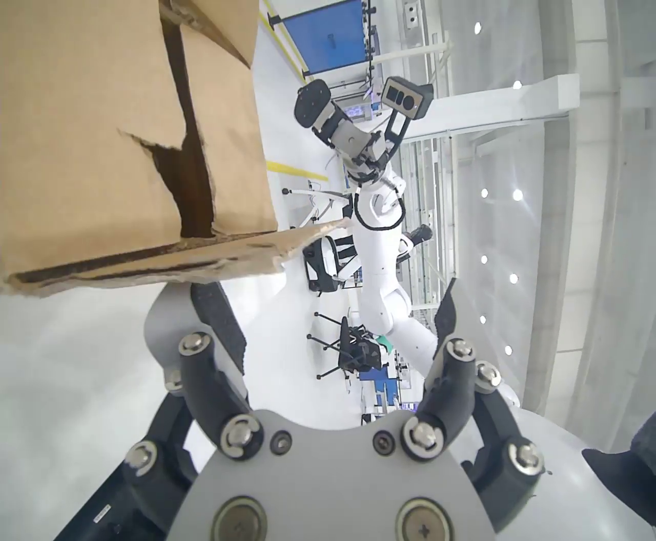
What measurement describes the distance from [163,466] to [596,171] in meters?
7.25

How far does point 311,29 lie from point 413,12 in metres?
4.23

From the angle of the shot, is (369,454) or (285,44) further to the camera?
(285,44)

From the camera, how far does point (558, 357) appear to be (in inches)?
198.16

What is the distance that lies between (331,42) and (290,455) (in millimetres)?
4341

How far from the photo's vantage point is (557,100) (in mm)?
4761

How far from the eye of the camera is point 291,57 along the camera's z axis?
3172mm

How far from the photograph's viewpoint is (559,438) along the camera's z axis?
0.30 m

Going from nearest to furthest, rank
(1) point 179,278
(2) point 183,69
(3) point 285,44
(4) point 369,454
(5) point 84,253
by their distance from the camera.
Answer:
(4) point 369,454 < (1) point 179,278 < (5) point 84,253 < (2) point 183,69 < (3) point 285,44

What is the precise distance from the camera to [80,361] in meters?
0.24

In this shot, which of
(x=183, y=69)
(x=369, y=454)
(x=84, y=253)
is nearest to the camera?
(x=369, y=454)

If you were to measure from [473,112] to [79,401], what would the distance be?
24.857 feet

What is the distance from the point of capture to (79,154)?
0.391ft

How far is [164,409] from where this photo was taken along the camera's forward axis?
7.7 centimetres

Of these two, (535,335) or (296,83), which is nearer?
(296,83)

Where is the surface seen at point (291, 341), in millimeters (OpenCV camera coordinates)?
(-404, 678, 2319)

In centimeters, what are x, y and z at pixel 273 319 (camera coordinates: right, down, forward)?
(-49.5, 40.3, 199.7)

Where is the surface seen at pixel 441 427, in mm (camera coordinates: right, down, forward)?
(28, 42, 63)

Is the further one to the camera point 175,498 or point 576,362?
point 576,362

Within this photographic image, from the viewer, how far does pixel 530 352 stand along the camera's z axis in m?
5.90

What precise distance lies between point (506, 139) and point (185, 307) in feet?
28.15

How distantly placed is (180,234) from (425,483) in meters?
0.20

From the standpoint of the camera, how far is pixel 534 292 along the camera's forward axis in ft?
18.79
